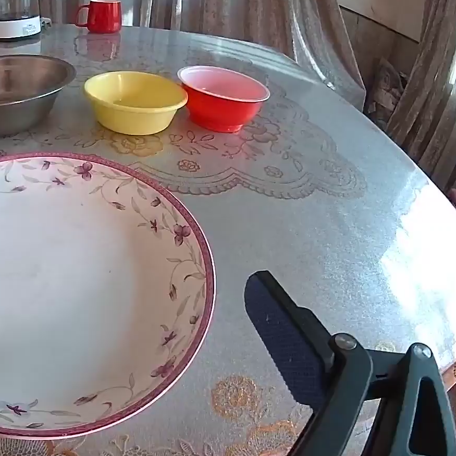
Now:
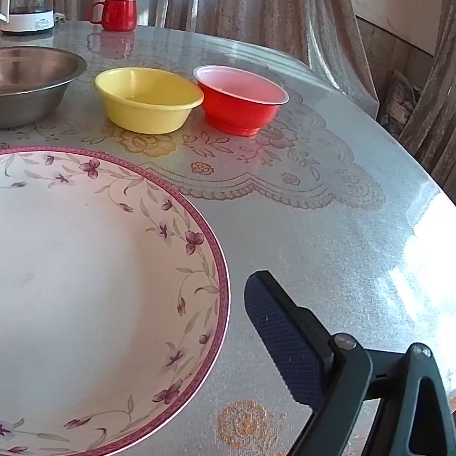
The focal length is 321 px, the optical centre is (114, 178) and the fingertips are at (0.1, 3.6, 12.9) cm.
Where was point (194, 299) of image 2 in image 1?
[183, 285]
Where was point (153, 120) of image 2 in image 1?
[140, 122]
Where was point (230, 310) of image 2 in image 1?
[216, 293]
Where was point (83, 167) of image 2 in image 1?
[77, 170]
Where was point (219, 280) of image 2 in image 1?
[205, 267]
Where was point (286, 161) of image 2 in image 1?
[269, 155]
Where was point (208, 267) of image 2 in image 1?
[195, 256]
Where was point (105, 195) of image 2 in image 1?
[99, 195]
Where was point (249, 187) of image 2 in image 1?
[234, 182]
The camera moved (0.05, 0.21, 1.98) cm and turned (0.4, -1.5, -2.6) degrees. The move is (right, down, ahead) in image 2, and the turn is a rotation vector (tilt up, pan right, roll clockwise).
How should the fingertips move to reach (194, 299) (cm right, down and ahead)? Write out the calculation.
In image 1: (183, 285)
Lens distortion: too large to triangulate
Estimated depth ≈ 16.0 cm
Right of the camera ≈ 4.3 cm
Down from the camera ≈ 6.5 cm
From the fingertips = (right, down, depth) - fingertips = (4.3, 6.5, 16.0) - (0.1, 3.6, 12.9) = (4.2, 2.9, 3.1) cm
Between the fingers? no
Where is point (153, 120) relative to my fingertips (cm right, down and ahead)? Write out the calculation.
In image 1: (140, 122)
Lens distortion: small
Without the rotation = (140, 122) rotated by (-0.4, 1.5, 2.6) degrees = (151, 126)
Disparity in y = 126 - 120 = 6 px, too small to triangulate
Estimated depth ≈ 30.3 cm
Right of the camera = (x - centre x) * depth / focal length = (153 - 114) * 30.3 / 321 = 3.7 cm
Down from the camera = (y - centre y) * depth / focal length = (120 - 178) * 30.3 / 321 = -5.5 cm
From the fingertips = (right, down, depth) - fingertips = (3.7, -5.5, 30.3) - (0.1, 3.6, 12.9) = (3.6, -9.1, 17.4) cm
Between the fingers? no
